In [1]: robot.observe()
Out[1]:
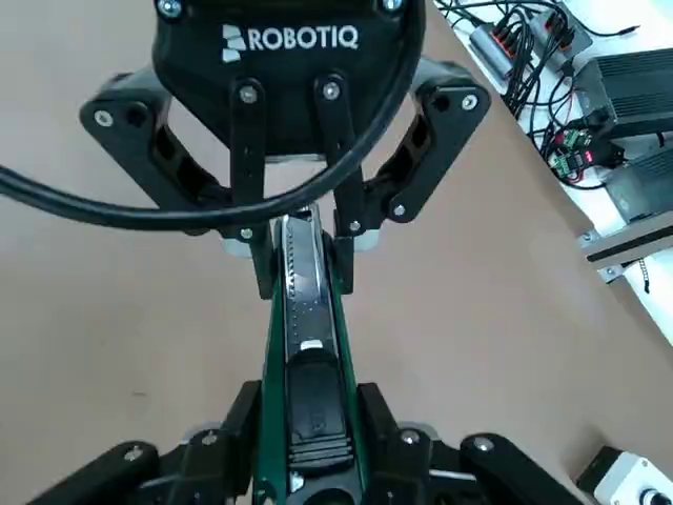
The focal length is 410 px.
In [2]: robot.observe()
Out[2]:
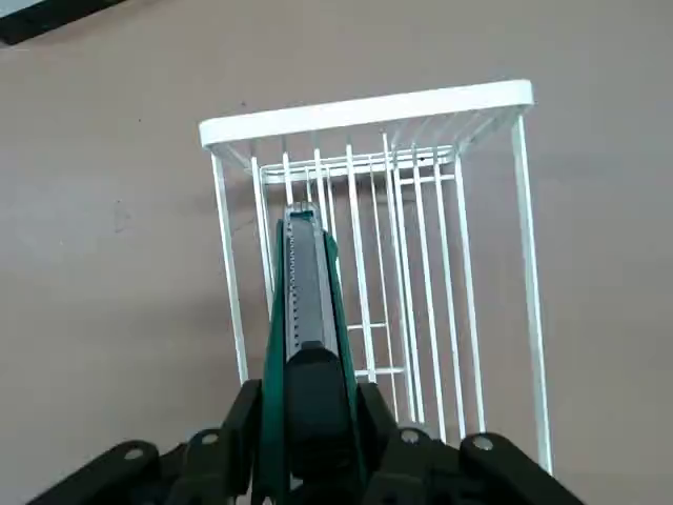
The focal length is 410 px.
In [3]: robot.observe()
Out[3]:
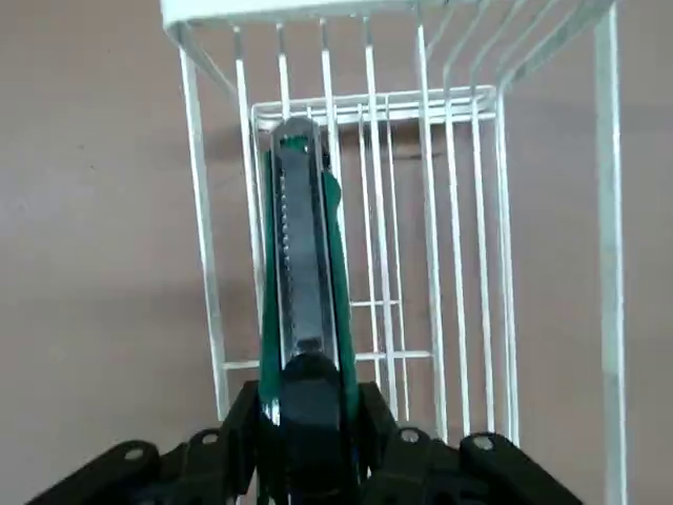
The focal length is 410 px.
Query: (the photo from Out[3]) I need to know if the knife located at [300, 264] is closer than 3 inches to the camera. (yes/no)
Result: no
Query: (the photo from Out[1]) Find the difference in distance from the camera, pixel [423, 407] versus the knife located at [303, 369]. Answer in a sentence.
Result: The range offset of pixel [423, 407] beyond the knife located at [303, 369] is 15.5 inches.
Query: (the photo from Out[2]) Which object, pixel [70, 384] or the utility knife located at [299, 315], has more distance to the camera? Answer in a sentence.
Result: From the camera's viewpoint, the farther of pixel [70, 384] and the utility knife located at [299, 315] is pixel [70, 384].
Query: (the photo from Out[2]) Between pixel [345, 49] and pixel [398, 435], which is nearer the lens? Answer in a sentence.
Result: For pixel [398, 435] versus pixel [345, 49], closer to the camera is pixel [398, 435].
